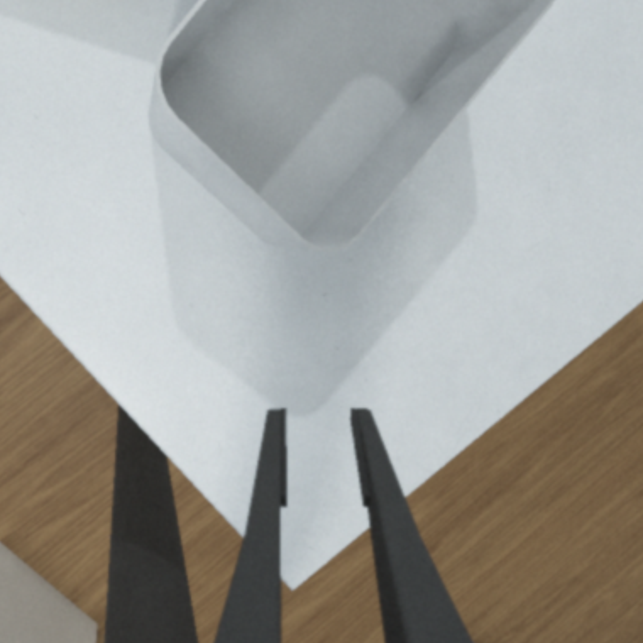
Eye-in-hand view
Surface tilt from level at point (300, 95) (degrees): 0
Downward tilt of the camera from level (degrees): 67
